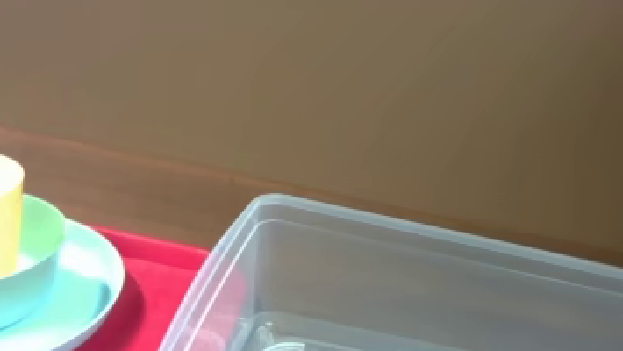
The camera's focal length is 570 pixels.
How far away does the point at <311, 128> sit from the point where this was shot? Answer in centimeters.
Roughly 60.9 centimeters.

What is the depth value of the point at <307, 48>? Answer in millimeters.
Roughly 577 millimeters.

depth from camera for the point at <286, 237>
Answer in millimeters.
Roughly 355 millimeters.

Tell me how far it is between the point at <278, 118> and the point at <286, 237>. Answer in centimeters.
Roughly 27.2 centimeters.

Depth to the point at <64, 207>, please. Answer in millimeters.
Roughly 508 millimeters.

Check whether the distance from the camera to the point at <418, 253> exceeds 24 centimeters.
Yes.

